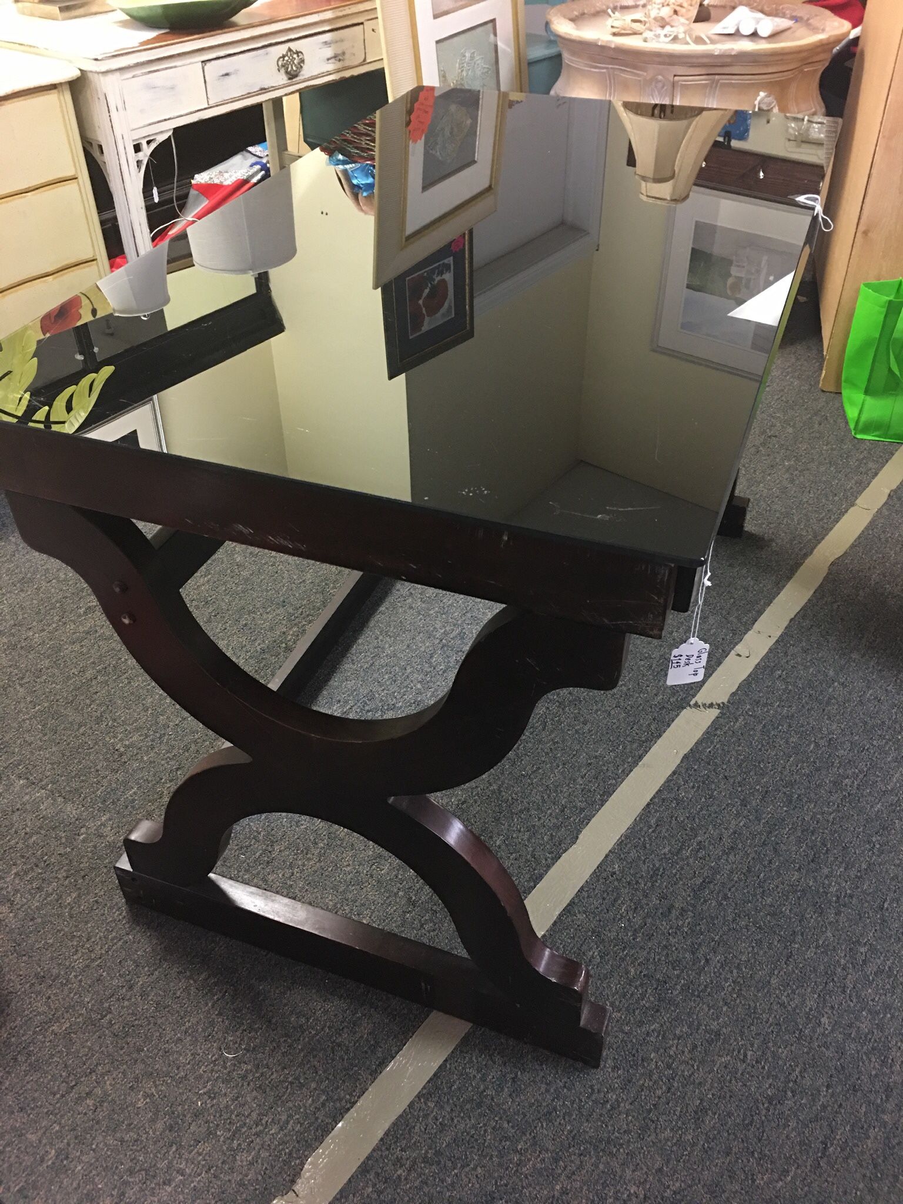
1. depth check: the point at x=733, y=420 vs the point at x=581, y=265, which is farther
the point at x=581, y=265
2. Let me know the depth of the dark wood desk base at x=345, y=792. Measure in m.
about 1.66 meters
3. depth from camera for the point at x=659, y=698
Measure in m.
about 2.21 meters
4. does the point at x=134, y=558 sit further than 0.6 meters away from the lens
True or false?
true
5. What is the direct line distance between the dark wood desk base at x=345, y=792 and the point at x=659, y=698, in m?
about 0.70 meters
